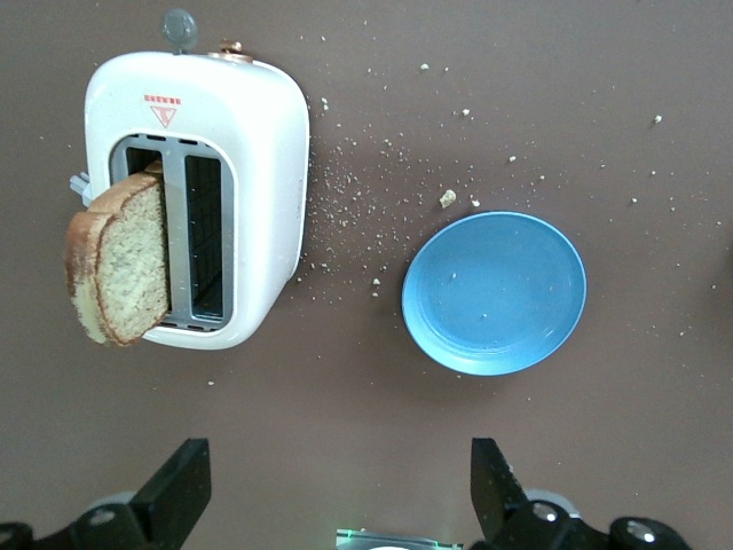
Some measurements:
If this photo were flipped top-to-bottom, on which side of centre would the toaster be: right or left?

Left

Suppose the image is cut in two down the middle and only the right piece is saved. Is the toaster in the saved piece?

No

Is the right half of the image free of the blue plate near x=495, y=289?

No

